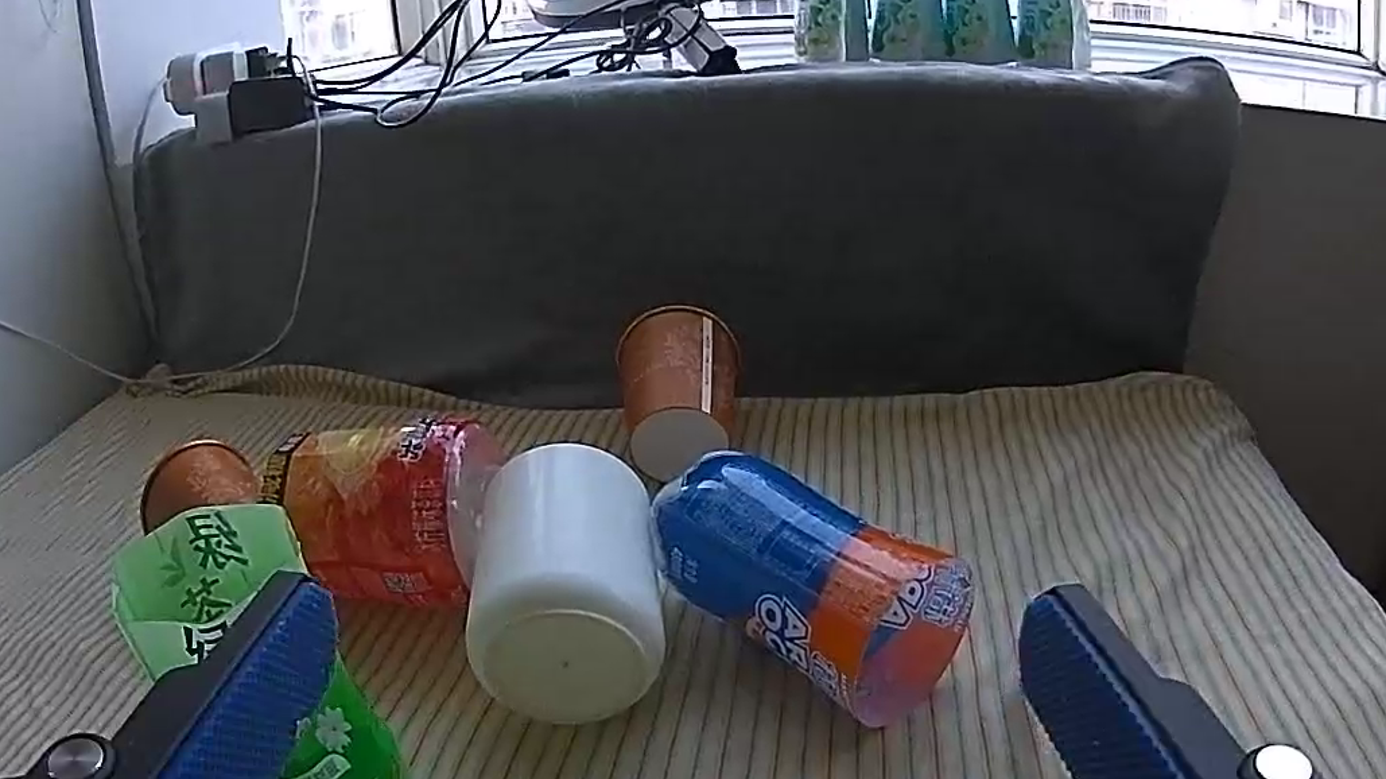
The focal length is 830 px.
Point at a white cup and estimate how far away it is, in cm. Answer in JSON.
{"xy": [563, 592], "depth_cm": 26.0}
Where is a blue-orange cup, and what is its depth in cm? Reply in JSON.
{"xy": [822, 585], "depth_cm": 26.2}
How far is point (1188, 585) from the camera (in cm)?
29.8
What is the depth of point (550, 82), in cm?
53.6
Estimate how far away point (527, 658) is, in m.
0.264
